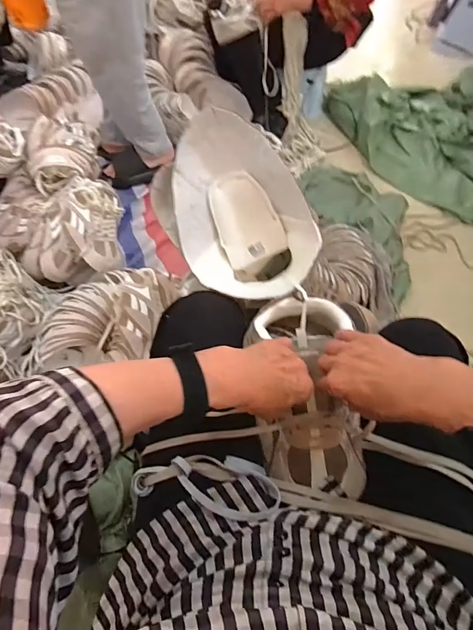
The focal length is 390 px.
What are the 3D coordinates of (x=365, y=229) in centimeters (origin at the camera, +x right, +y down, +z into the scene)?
(36.6, -25.0, 119.0)

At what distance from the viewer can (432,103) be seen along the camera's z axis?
1752 mm

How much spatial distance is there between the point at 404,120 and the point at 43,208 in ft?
4.814

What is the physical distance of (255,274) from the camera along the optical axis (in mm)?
653

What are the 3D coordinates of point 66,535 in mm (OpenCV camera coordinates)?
(-116, 149, 259)

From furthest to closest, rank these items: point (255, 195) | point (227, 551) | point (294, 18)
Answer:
point (294, 18), point (255, 195), point (227, 551)

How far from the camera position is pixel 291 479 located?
468 millimetres

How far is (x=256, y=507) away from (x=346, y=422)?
0.149 m

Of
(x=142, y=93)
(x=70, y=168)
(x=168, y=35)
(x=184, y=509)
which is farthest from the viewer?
(x=168, y=35)

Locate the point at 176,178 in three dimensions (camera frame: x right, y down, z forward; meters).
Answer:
(-0.078, -0.174, 0.496)

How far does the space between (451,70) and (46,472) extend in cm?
223.2

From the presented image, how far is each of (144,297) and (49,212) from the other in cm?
40.4

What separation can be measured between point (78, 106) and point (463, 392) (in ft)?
6.213

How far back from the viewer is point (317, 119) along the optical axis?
5.708 feet

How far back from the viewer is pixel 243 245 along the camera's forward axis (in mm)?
587

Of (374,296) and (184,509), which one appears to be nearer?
(184,509)

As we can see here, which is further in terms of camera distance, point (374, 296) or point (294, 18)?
point (294, 18)

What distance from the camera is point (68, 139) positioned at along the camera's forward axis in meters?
0.987

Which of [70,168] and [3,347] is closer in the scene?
[3,347]

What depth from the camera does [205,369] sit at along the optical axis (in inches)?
13.29

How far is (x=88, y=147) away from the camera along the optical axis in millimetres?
1047

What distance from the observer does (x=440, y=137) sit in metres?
1.556

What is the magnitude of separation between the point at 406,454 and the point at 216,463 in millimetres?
216
